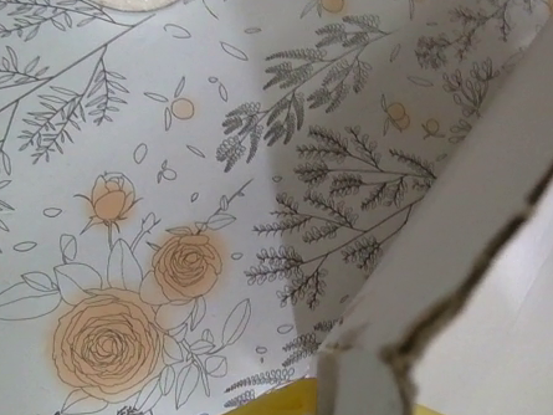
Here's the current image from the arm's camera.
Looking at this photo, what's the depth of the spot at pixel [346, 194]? Around 21.9 centimeters
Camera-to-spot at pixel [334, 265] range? Around 21.3 centimeters
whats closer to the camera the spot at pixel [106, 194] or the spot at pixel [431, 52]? The spot at pixel [106, 194]
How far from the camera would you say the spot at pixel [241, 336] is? Around 20.0 centimeters
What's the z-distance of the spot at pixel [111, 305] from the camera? Around 19.1 centimeters
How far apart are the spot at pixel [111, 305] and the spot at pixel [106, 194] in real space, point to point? Around 4.3 centimeters
